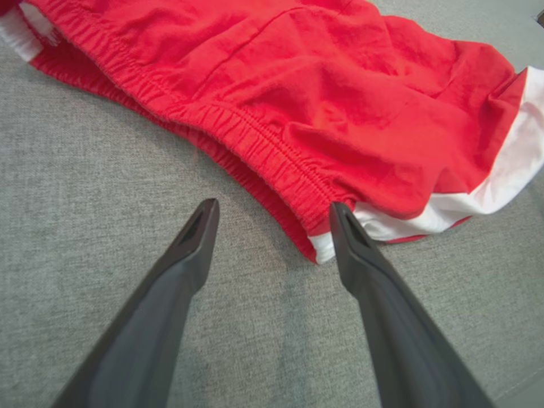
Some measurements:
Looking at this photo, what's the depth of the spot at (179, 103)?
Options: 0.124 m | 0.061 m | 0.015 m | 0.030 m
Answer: 0.124 m
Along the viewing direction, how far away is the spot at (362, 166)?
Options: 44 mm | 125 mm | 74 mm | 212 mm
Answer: 125 mm
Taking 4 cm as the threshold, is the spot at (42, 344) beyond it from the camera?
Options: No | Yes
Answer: Yes
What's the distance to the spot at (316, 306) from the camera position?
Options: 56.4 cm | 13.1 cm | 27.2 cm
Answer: 13.1 cm
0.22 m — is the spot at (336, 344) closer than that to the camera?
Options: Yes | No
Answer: Yes
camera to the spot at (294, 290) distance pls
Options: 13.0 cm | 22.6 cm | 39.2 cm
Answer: 13.0 cm
